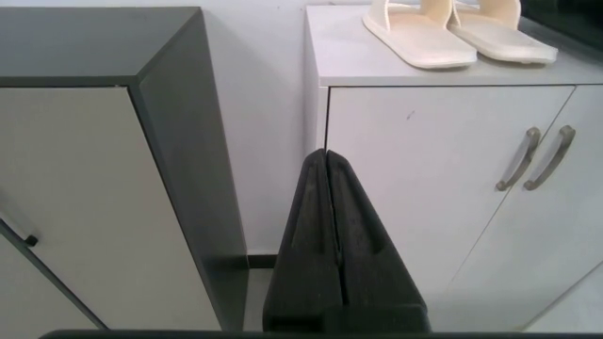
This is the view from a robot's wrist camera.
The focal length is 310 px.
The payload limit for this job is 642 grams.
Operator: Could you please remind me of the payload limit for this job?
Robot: 642 grams
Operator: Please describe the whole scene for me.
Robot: Two cabinets stand with a gap between them, with a white wall visible behind. The one on the left has a dark grey top and side with pale fronts, while the one on the right is white with two curved handles and a pair of pale slippers on top. A black gripper reaches into the view from the bottom.
Operator: I'm trying to figure out how much farther back the spot at (x=256, y=139) is than the white cabinet at pixel (x=414, y=188). Any idea? A rough figure will do. Answer in a sentence.
Robot: Measured from the camera, the spot at (x=256, y=139) sits behind the white cabinet at pixel (x=414, y=188) by 25 cm.
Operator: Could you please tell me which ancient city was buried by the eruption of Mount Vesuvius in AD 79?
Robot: Pompeii was buried by the eruption, along with nearby towns such as Herculaneum.
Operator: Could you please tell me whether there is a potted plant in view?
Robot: No, there isn't.
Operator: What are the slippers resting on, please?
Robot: They are resting on top of the white cabinet on the right.
